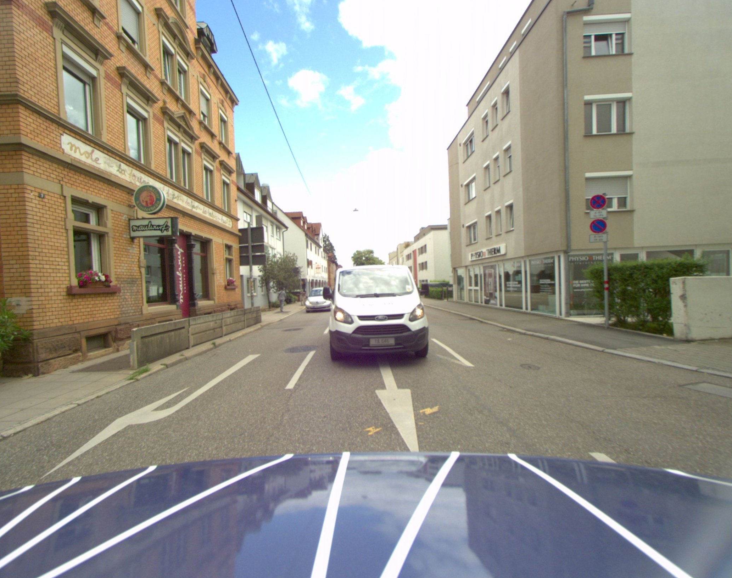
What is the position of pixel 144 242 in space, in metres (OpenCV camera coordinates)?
(-6.20, -1.29, 8.63)

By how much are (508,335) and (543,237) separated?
198 inches

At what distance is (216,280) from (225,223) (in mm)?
3065

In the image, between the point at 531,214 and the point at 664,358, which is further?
the point at 531,214

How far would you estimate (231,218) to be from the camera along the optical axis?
15643mm

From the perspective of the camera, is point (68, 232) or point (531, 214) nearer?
point (68, 232)

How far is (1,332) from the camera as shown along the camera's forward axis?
17.0 feet

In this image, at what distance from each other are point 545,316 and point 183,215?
14.5 m

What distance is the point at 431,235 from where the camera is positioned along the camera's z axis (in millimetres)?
50428

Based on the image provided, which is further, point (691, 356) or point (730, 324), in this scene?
point (730, 324)

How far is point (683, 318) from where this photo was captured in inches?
290

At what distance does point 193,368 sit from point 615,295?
11444mm

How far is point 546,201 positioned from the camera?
1296 centimetres

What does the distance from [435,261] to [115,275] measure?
44550mm

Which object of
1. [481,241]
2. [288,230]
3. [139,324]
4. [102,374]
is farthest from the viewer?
[288,230]

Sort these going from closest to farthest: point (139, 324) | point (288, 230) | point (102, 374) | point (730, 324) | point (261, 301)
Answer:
point (102, 374)
point (730, 324)
point (139, 324)
point (261, 301)
point (288, 230)

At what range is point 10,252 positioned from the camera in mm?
5582

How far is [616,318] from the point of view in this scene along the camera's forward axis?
31.7 feet

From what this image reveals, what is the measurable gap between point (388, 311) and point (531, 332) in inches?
258

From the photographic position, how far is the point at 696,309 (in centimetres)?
731

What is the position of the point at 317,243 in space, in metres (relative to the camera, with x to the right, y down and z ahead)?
(-8.63, -7.72, 54.95)

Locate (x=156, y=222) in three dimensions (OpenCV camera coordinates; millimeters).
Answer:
(-6478, -2028, 9527)

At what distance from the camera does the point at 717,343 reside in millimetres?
7288
